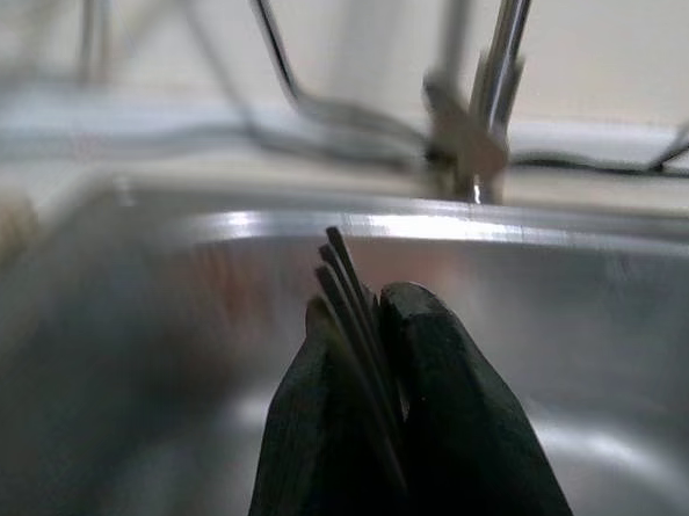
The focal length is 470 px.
**Question:** Order pixel [353, 123] and pixel [669, 281] by distance to the camera: which is closest?
**Answer:** Pixel [669, 281].

**Question:** Order pixel [364, 182] and pixel [390, 302] by distance to the camera: which is closest?
**Answer:** Pixel [390, 302].

**Question:** Order pixel [324, 416] and pixel [552, 110] by distance to the camera: which is closest?
**Answer:** Pixel [324, 416].

**Question:** Measure how far pixel [265, 251] and pixel [390, 302] are from each other. (in inches) Round it.
**Answer:** 9 in.

**Question:** From the camera's point of view, is pixel [265, 251] more than 6 in away? Reply YES or NO.
**Answer:** YES.

**Question:** Estimate the real-world distance between pixel [364, 182] and pixel [324, 416]. (in inches) Round it.
**Answer:** 11 in.

**Question:** How much is the distance from pixel [669, 281] to pixel [552, 110]? (in inches) Round it.
**Answer:** 6 in.

